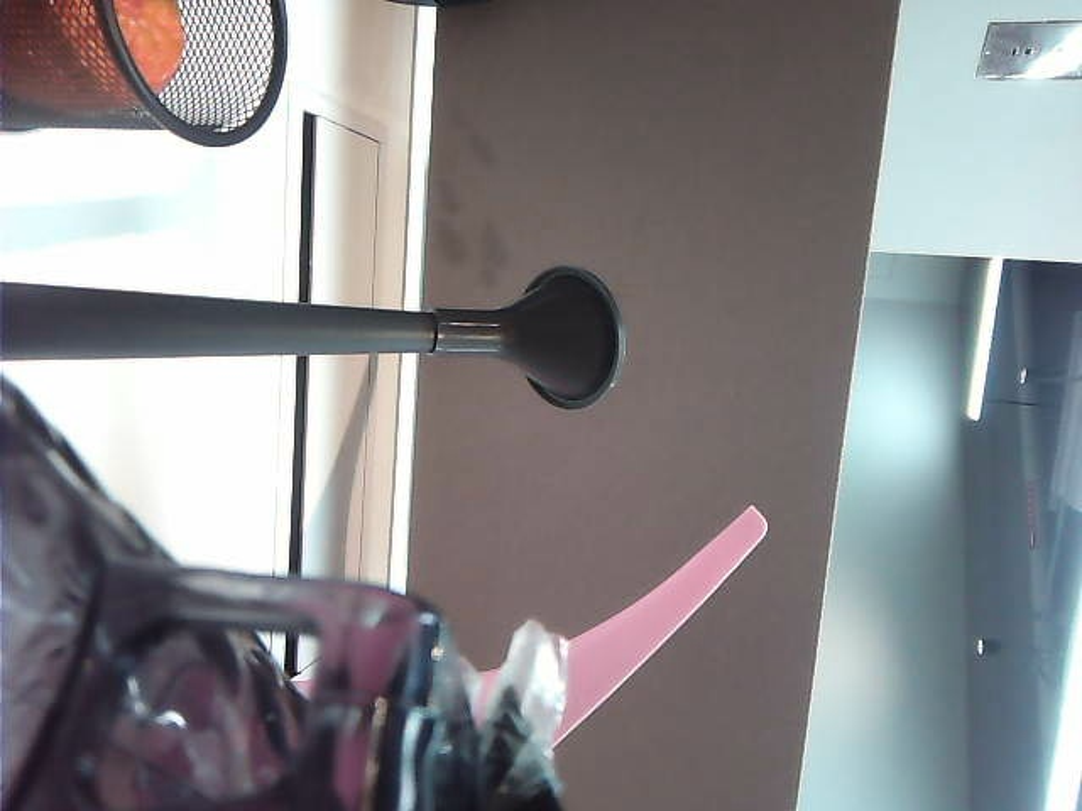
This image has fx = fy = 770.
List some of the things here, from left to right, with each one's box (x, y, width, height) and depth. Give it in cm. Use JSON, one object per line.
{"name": "black mesh cup", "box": [0, 0, 286, 145], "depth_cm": 29.6}
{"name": "orange ball", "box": [0, 0, 184, 113], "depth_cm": 24.9}
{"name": "pink plastic handle", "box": [555, 507, 213, 236], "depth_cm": 39.5}

